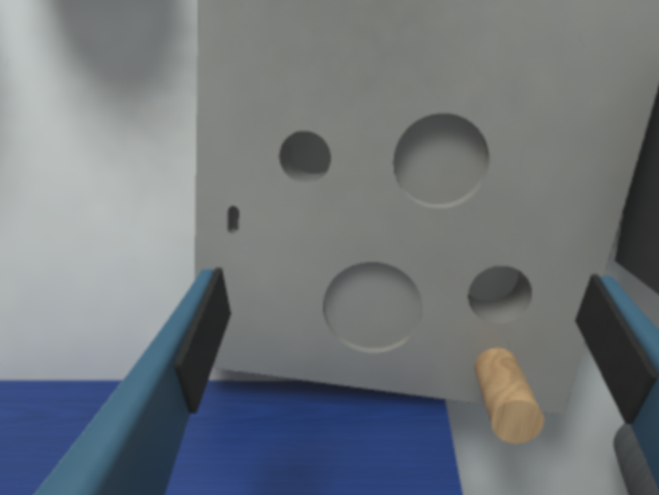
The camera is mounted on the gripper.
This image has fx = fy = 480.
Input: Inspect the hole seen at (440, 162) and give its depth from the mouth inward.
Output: Roughly 0.7 centimetres.
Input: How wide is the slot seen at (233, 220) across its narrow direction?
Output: Roughly 0.5 centimetres.
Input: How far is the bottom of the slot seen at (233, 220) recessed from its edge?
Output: Roughly 0.6 centimetres.
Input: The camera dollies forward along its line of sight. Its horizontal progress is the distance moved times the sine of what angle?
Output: Roughly 20°.
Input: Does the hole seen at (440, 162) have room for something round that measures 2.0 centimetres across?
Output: Yes.
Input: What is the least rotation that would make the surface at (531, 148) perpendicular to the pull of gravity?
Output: Roughly 0°.
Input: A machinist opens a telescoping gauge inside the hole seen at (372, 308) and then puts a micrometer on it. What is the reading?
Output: Roughly 4.2 centimetres.
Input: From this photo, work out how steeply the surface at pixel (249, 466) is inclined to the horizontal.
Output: Roughly 90°.
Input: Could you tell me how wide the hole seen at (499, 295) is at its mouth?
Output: Roughly 2.6 centimetres.
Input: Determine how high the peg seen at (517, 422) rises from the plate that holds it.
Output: Roughly 3.6 centimetres.
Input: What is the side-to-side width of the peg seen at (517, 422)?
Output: Roughly 1.9 centimetres.
